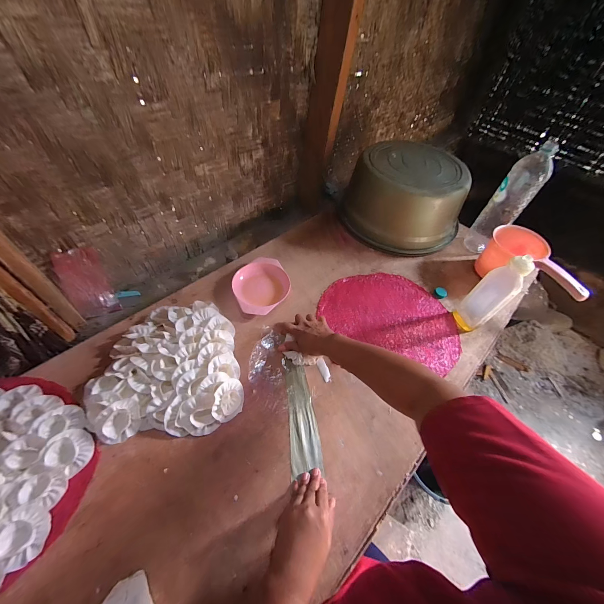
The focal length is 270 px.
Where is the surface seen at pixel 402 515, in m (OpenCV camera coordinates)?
(0.436, 0.929, 1.169)

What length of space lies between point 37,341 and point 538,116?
2291mm

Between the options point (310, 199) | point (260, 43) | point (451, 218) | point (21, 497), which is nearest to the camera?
point (21, 497)

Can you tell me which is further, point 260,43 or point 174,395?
point 260,43

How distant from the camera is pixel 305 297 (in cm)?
72.7

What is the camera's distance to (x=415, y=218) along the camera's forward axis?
0.824m

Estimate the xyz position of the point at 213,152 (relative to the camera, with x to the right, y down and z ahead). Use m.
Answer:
(-0.236, -0.401, 0.720)

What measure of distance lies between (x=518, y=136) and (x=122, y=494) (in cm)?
226.3

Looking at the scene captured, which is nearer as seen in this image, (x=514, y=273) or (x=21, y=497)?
(x=21, y=497)

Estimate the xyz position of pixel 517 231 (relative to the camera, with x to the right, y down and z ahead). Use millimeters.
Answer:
(605, -197, 752)

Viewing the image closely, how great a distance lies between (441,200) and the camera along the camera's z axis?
29.72 inches

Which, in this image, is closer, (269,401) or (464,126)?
(269,401)

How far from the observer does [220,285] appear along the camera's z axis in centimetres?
71.7

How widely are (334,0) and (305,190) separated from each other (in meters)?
0.484

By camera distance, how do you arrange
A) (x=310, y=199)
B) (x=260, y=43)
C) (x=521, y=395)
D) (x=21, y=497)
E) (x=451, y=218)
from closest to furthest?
(x=21, y=497), (x=260, y=43), (x=451, y=218), (x=310, y=199), (x=521, y=395)

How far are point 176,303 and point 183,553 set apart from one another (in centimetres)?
47.8

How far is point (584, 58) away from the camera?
4.073 ft

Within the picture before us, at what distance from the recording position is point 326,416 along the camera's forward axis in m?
0.534

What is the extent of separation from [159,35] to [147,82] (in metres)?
0.082

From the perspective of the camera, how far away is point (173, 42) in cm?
51.4

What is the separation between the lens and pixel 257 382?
0.553m

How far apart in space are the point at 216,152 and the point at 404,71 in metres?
0.813

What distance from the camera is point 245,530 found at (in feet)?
1.375
